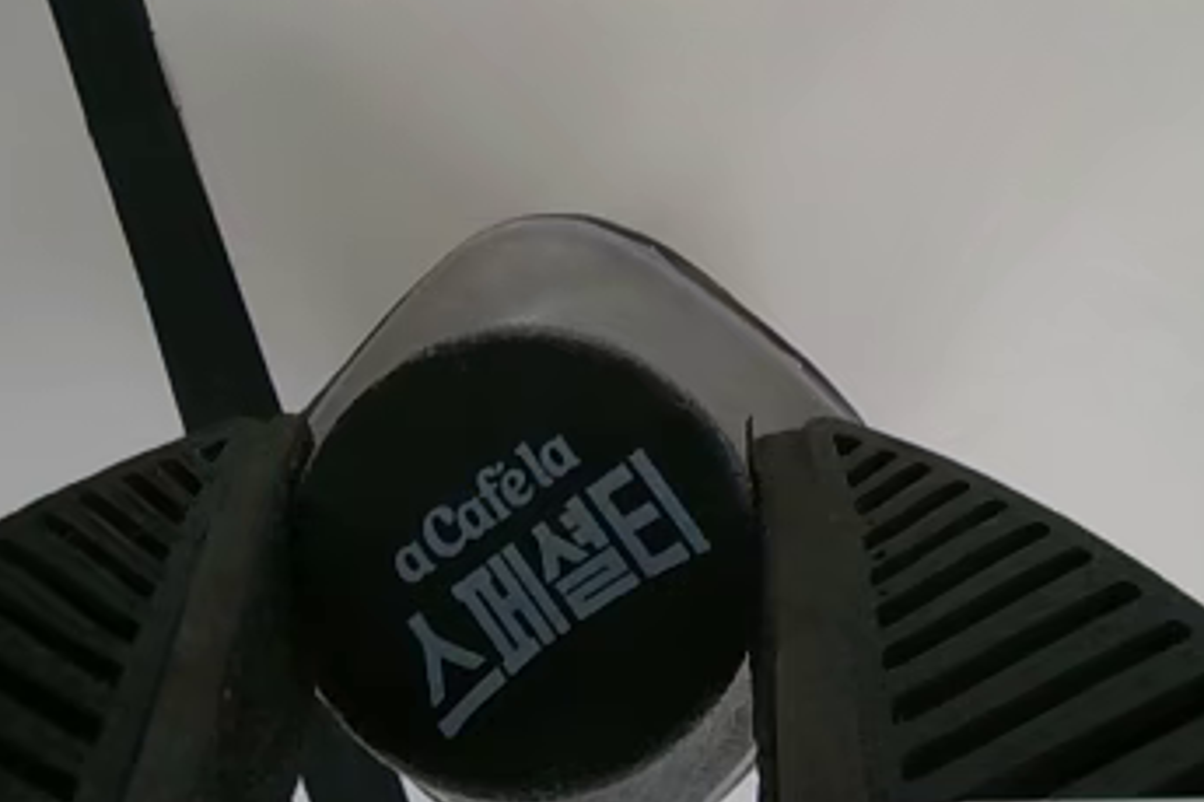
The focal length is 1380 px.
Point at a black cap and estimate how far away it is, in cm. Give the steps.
Location: (519, 530)
Endpoints: (525, 334), (525, 796)
Size in the image = 796 - 334 = 462 px
Real size ≈ 3.6 cm
Distance = focal length · real size / size in the image = 1380 · 3.6 / 462 = 10.8 cm
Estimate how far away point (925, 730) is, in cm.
8.0
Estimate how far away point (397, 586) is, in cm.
11.0
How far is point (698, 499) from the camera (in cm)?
10.7
